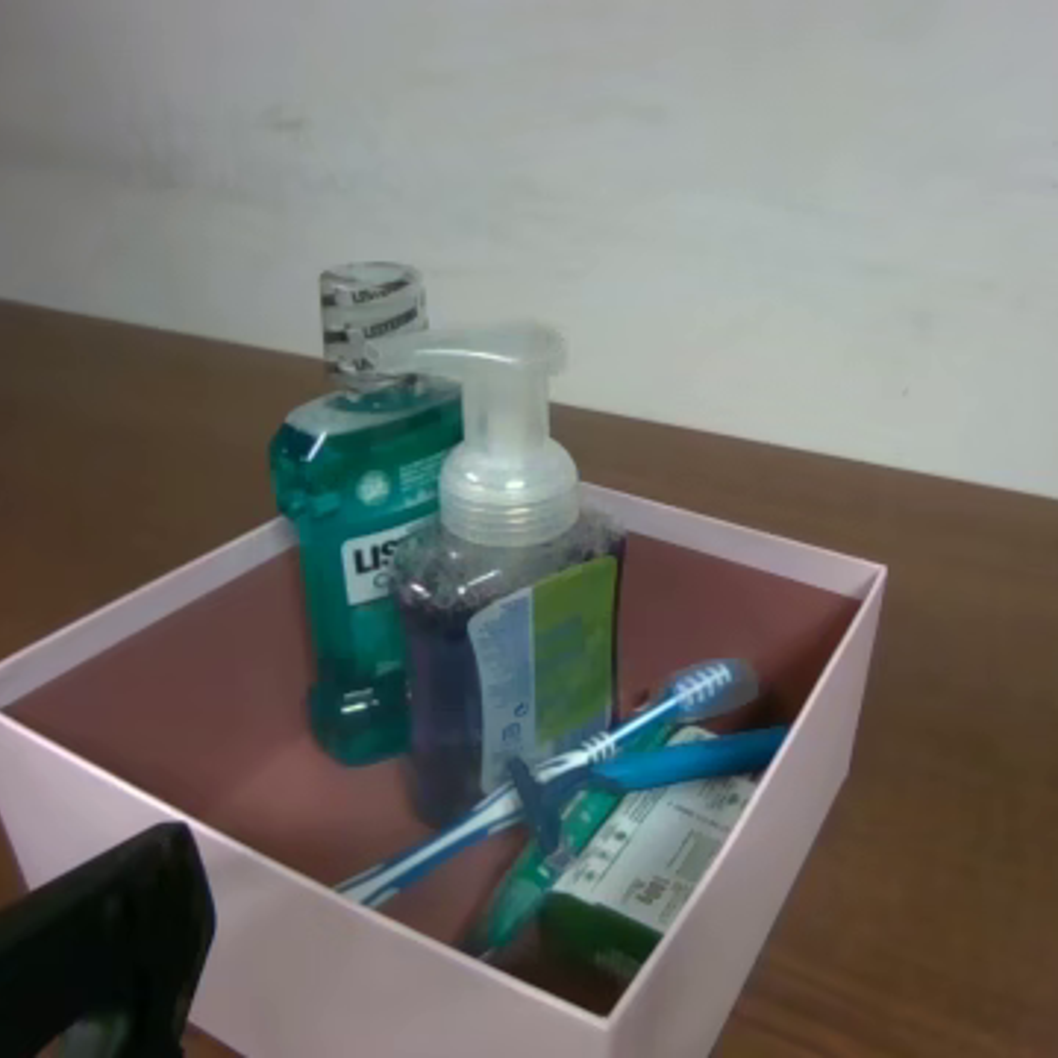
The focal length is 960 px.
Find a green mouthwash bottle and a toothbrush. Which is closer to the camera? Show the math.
Green mouthwash bottle: pixel (360, 445), depth ~ 29.9 cm
Toothbrush: pixel (712, 689), depth ~ 34.4 cm
Depths: 29.9 < 34.4
Closer to the camera: green mouthwash bottle
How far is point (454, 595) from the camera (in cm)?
28.4
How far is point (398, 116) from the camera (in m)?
0.644
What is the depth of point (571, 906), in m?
0.277
